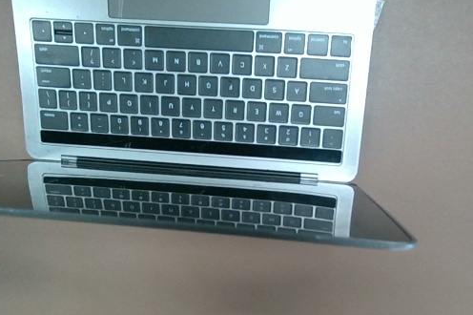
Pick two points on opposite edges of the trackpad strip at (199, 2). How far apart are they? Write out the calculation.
Actual span ≈ 13.5 cm
Opposite edges: (108, 2), (269, 2)
Span in pixels = 269 - 108 = 161 px
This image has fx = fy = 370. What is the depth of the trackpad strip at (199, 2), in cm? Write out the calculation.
Distance from the camera = focal length * actual span / span in pixels = 370 * 13.5 / 161 = 31.0 cm
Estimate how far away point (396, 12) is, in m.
0.294
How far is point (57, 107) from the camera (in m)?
0.326
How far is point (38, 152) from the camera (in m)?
0.335
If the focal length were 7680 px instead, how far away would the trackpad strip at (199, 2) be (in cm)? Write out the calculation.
Distance from the camera = focal length * actual span / span in pixels = 7680 * 13.5 / 161 = 644.0 cm
